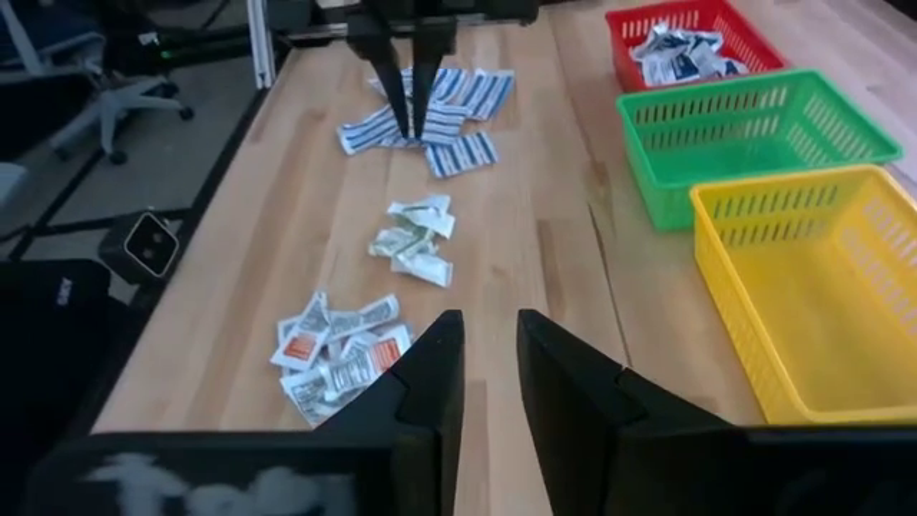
Image up/down needed from the tool axis for the small green bin at <765, 123>	up
the yellow bin at <807, 235> left or right of hand	right
sideways move to the small green bin at <765, 123> (meters; count right as positive)	0.243
gripper advance to level with the yellow bin at <807, 235> (meters)	0.201
